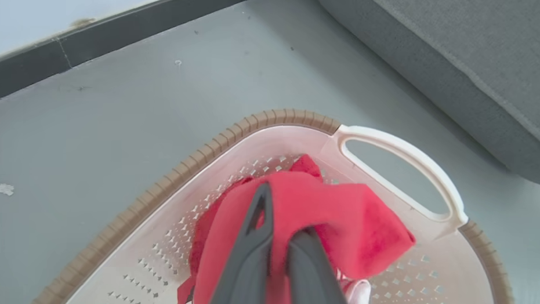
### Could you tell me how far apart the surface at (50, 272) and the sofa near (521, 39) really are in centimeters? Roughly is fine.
Going straight from the surface at (50, 272) to the sofa near (521, 39) covers 51 cm.

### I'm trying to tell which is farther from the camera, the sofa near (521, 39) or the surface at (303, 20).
Of the sofa near (521, 39) and the surface at (303, 20), the one farther from the camera is the surface at (303, 20).

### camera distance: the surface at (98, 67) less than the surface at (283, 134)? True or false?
False.

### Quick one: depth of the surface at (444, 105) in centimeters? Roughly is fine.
In camera coordinates, the surface at (444, 105) has a depth of 39 cm.

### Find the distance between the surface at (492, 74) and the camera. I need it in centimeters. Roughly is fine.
In camera coordinates, the surface at (492, 74) has a depth of 31 cm.

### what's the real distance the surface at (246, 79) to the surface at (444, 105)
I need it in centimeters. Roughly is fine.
The real-world distance between the surface at (246, 79) and the surface at (444, 105) is approximately 28 cm.

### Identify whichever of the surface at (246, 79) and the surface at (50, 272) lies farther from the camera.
Comparing the surface at (246, 79) with the surface at (50, 272), the object at greater depth is the surface at (246, 79).

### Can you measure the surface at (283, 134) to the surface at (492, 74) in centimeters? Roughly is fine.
Between the surface at (283, 134) and the surface at (492, 74), the distance is 28 cm.

